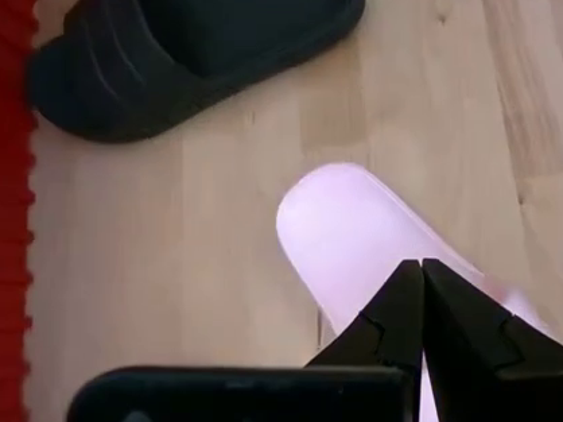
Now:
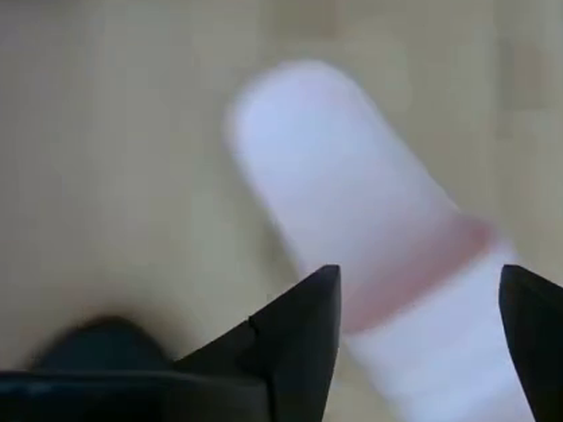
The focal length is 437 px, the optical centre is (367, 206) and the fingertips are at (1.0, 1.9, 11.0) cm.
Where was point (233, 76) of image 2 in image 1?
[281, 181]
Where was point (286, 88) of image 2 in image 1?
[316, 184]
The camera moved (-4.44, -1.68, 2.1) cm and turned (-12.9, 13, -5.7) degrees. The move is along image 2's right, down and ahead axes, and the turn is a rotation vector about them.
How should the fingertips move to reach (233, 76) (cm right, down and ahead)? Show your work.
In image 1: (281, 181)
Lens distortion: small
Corrected for the turn = (281, 181) rotated by (12.9, -13, 5.7) degrees = (173, 58)
Parallax in x = 173 - 233 = -60 px
Pixels from centre = 173 - 367 = -194 px
Depth = (focal length * move right - pixels from centre * move ahead) / parallax = (437 * (-4.44) - (-194) * 2.1) / (-60) = (-1940.28 - (-407.4)) / (-60) = -1532.88 / (-60) = 25.5 cm
Right of the camera = (x - centre x) * depth / focal length = (233 - 367) * 25.5 / 437 = -7.8 cm
Down from the camera = (y - centre y) * depth / focal length = (76 - 206) * 25.5 / 437 = -7.6 cm
Offset = (right, down, depth) - fingertips = (-7.8, -7.6, 25.5) - (1.0, 1.9, 11.0) = (-8.8, -9.5, 14.5) cm
Between the fingers? no
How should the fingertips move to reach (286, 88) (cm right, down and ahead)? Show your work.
In image 1: (316, 184)
Lens distortion: small
Corrected for the turn = (316, 184) rotated by (12.9, -13, 5.7) degrees = (214, 67)
Parallax in x = 214 - 286 = -72 px
Pixels from centre = 214 - 367 = -153 px
Depth = (focal length * move right - pixels from centre * move ahead) / parallax = (437 * (-4.44) - (-153) * 2.1) / (-72) = (-1940.28 - (-321.3)) / (-72) = -1618.98 / (-72) = 22.5 cm
Right of the camera = (x - centre x) * depth / focal length = (286 - 367) * 22.5 / 437 = -4.2 cm
Down from the camera = (y - centre y) * depth / focal length = (88 - 206) * 22.5 / 437 = -6.1 cm
Offset = (right, down, depth) - fingertips = (-4.2, -6.1, 22.5) - (1.0, 1.9, 11.0) = (-5.2, -8.0, 11.5) cm
Between the fingers? no
